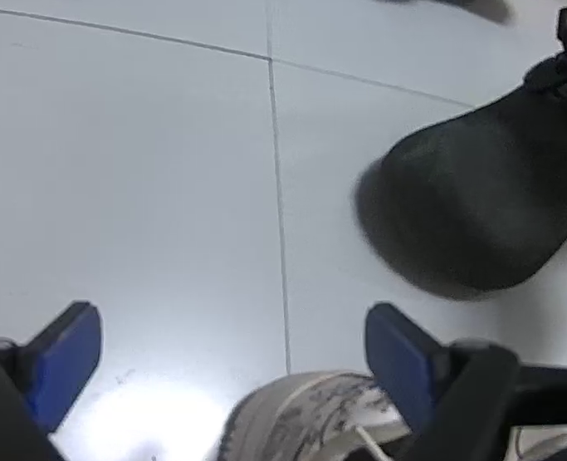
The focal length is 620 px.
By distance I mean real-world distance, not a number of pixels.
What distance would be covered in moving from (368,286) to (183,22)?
20.6 cm

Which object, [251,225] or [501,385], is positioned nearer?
[501,385]

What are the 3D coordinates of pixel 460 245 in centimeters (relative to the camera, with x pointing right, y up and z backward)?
(10.0, -1.0, -33.6)

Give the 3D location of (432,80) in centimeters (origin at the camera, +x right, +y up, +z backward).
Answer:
(11.6, 11.3, -45.2)

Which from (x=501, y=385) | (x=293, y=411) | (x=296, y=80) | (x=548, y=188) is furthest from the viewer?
(x=296, y=80)

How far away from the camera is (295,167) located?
1.201ft

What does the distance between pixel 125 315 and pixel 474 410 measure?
23.3 cm

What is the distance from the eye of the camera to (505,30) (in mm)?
533

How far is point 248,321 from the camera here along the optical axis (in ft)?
1.027

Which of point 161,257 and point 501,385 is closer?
point 501,385

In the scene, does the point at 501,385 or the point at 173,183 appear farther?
the point at 173,183

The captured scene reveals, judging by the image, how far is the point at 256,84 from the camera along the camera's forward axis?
1.252 ft

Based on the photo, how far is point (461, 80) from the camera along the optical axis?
469 millimetres

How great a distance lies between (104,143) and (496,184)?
0.222 metres

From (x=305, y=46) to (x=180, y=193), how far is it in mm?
157

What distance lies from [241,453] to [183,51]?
0.799 feet

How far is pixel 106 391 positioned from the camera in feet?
0.884

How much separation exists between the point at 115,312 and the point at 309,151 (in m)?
0.158

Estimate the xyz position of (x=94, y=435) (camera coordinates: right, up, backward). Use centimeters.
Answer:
(-8.4, -9.5, -25.8)

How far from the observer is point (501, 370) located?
0.305ft

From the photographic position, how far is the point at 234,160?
35.1cm

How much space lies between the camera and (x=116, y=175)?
31.7 cm

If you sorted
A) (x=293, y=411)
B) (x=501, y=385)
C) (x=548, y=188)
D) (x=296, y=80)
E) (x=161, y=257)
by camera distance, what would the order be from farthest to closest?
(x=296, y=80) → (x=548, y=188) → (x=161, y=257) → (x=293, y=411) → (x=501, y=385)
